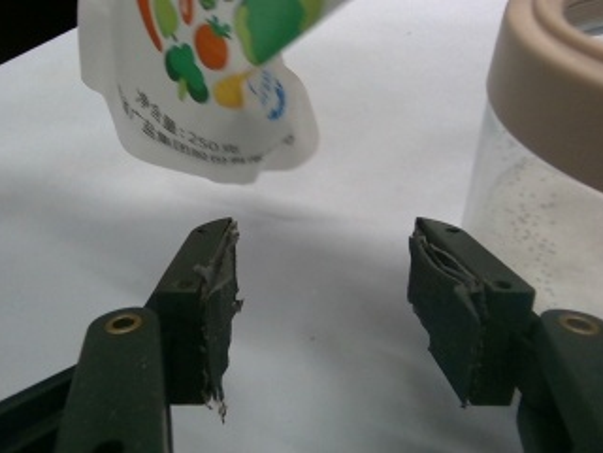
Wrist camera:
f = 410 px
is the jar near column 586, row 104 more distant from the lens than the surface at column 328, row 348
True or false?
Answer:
false
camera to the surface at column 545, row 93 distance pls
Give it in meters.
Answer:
0.066 meters
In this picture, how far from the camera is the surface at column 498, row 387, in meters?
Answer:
0.074 meters
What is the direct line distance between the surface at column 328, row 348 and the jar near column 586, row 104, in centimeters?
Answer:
10.0 centimeters
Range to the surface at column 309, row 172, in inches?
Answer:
7.9 inches
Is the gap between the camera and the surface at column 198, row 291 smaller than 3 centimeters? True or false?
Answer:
false
